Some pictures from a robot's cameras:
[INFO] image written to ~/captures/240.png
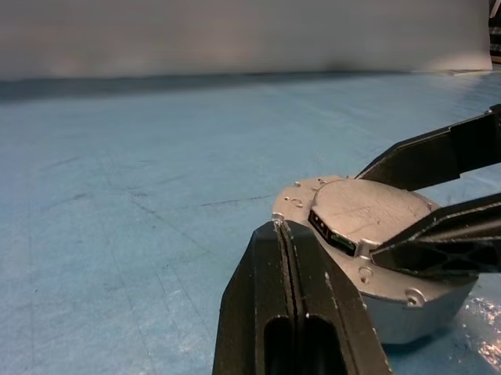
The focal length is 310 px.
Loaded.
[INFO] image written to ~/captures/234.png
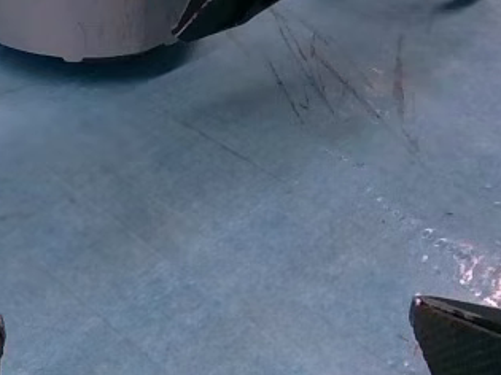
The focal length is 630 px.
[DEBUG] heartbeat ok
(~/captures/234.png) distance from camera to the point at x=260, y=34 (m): 0.23
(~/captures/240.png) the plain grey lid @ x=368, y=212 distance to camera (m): 0.13
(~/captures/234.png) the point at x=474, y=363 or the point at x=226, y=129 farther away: point at x=226, y=129
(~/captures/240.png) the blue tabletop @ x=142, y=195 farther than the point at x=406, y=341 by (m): 0.10
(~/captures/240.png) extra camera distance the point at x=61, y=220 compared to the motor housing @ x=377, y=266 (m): 0.07
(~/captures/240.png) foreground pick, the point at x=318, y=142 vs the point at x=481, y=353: point at x=481, y=353
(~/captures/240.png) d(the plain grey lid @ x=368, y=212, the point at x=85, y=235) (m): 0.15
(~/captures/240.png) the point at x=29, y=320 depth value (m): 0.12
